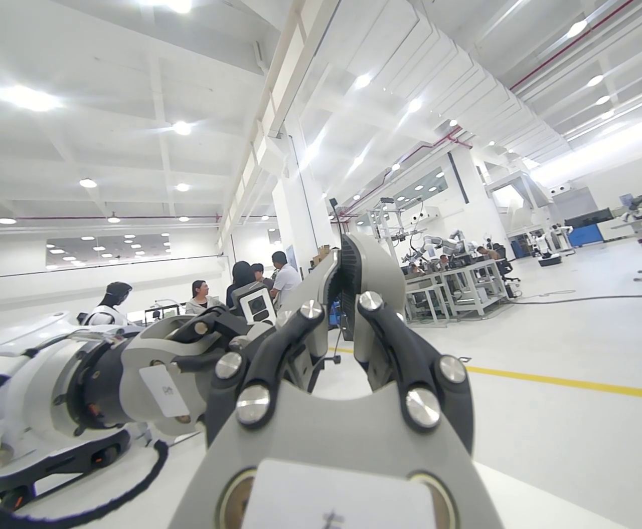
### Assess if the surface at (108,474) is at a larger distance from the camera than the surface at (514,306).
Nope.

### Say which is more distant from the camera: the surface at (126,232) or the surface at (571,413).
The surface at (126,232).

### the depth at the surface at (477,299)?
About 3.3 metres.

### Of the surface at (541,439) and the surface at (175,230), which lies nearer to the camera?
The surface at (541,439).

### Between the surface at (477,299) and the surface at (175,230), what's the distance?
About 7.8 metres.

